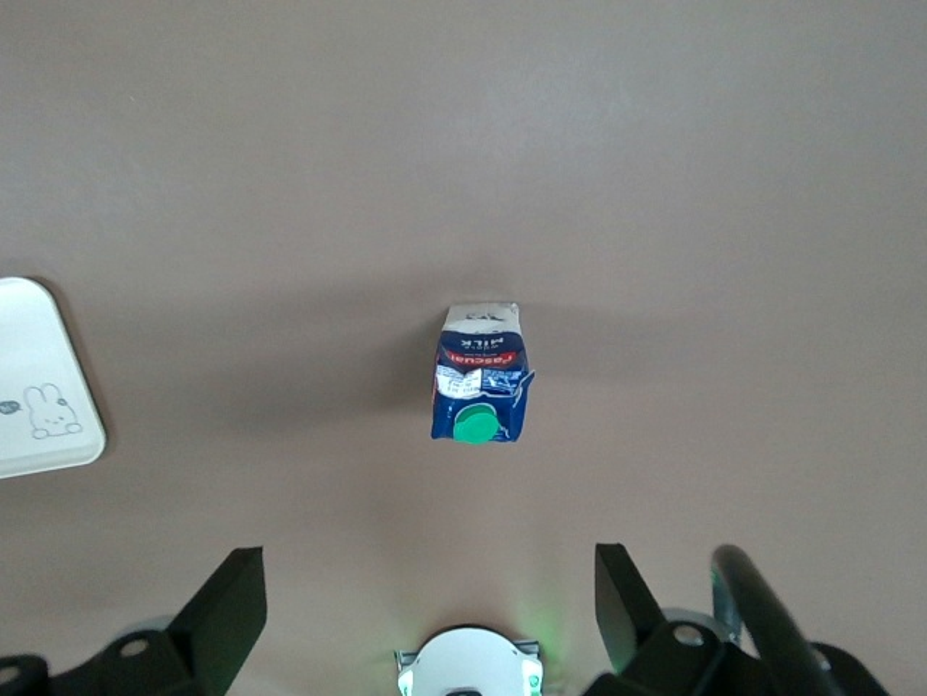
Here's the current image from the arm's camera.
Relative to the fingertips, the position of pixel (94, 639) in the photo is lower.
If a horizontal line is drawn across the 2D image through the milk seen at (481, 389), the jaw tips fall below it.
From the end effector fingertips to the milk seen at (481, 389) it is 9.9 inches.
